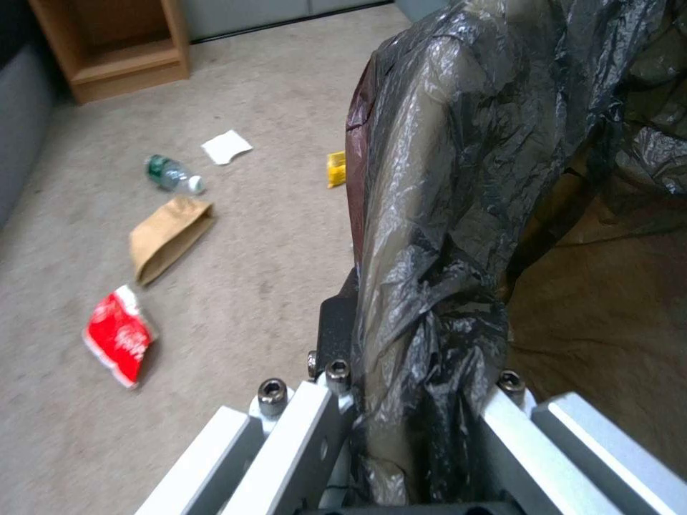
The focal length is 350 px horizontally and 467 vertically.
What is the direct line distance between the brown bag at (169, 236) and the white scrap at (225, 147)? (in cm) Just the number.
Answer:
33.6
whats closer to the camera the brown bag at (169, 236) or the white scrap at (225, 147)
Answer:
brown bag
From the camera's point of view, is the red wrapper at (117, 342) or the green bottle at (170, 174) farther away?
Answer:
green bottle
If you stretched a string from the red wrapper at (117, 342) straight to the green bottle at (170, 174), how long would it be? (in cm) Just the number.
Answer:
39.2
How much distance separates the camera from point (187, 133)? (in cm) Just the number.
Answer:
104.0
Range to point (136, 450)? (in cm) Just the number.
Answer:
52.6
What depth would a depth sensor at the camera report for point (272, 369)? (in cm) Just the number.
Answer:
58.2
